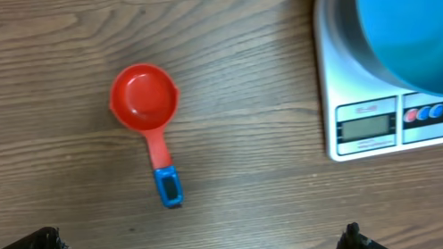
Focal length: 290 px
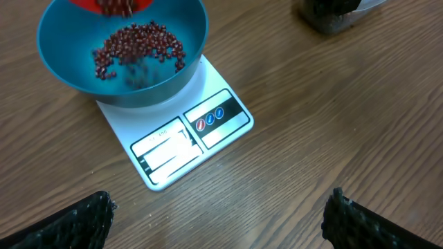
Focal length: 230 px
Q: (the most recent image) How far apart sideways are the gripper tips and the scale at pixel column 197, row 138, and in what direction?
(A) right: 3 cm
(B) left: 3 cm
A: B
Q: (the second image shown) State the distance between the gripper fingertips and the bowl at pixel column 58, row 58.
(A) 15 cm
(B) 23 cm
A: B
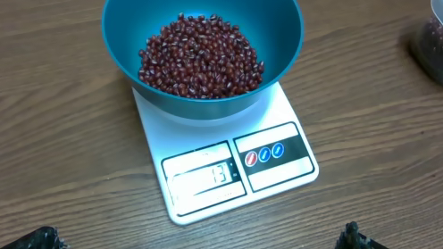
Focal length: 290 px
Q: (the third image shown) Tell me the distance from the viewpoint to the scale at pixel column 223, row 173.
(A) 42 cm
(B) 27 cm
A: B
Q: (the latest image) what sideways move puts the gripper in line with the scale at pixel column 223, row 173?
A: Right: 2 cm
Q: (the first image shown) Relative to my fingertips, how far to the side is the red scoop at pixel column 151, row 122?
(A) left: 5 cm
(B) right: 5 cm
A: A
